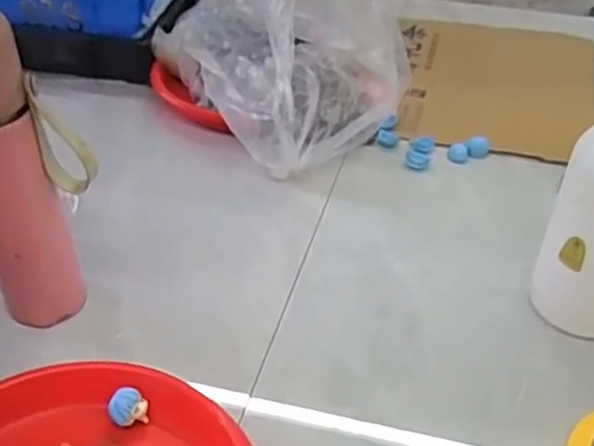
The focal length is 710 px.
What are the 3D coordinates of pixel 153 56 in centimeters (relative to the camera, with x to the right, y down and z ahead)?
(-17.4, -19.8, 89.6)

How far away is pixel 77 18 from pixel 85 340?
18.12 inches

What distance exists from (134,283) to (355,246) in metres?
0.213

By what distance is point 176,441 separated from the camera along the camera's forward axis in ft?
1.699

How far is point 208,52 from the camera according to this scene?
827 mm

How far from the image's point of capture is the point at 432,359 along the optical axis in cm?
58.6

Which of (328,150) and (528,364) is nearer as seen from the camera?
(528,364)

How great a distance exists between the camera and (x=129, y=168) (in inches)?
31.17

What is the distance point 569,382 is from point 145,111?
57.3 cm

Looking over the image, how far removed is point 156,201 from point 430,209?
0.933ft

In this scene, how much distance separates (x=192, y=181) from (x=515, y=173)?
0.352 meters

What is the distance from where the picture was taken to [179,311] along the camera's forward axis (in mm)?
631

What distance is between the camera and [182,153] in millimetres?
823

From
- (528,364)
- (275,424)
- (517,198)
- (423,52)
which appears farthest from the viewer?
(423,52)

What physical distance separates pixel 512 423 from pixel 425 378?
77 mm

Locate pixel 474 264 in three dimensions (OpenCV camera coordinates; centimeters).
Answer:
(16.9, 4.1, 67.6)

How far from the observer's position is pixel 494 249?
0.691 metres

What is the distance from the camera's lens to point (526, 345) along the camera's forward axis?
0.596m

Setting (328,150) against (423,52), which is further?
(423,52)

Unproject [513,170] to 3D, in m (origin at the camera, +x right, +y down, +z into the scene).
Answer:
(0.238, -0.054, 0.793)

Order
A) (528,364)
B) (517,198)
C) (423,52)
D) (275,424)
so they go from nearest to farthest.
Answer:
(275,424) < (528,364) < (517,198) < (423,52)

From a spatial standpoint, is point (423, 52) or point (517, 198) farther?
point (423, 52)

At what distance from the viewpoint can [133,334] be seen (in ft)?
2.018
